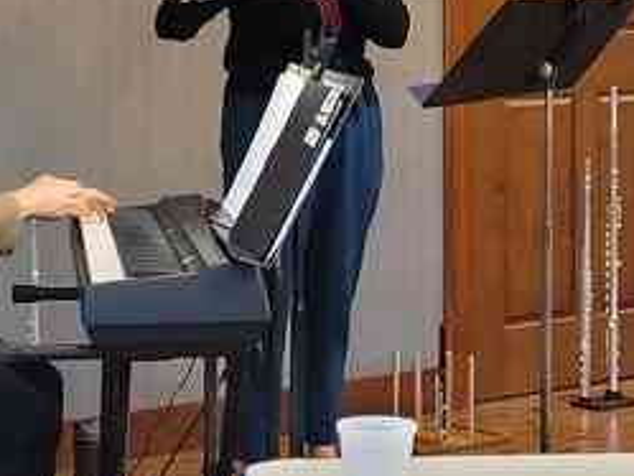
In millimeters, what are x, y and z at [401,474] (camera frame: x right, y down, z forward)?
(66, 184, 1485)

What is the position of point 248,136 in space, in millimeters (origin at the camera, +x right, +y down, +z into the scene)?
(-135, -200, 3704)

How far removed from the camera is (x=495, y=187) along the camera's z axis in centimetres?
500

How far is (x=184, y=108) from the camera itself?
14.3 feet

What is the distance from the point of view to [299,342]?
141 inches

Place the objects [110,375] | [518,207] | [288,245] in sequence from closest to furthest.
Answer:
[110,375], [288,245], [518,207]

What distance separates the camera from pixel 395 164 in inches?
188

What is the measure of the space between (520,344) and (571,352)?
181mm

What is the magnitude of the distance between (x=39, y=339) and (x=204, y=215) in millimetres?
859

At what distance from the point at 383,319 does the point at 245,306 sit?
7.42ft

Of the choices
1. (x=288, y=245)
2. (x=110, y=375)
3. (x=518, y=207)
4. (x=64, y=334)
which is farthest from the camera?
(x=518, y=207)

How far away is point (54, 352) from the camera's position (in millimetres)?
2783

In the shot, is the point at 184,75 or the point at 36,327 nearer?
the point at 36,327

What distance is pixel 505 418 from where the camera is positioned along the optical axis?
4.82m

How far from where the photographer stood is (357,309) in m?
4.70

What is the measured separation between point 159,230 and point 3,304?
4.59 ft

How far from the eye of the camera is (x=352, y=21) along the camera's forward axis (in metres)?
3.66

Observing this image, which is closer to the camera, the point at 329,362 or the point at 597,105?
the point at 329,362

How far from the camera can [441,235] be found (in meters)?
4.88

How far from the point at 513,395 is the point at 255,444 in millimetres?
1643

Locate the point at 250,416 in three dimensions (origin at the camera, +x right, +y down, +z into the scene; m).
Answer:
(-0.12, 0.33, 3.53)

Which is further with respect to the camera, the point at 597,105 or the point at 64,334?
the point at 597,105

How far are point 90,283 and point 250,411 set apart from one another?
3.51ft
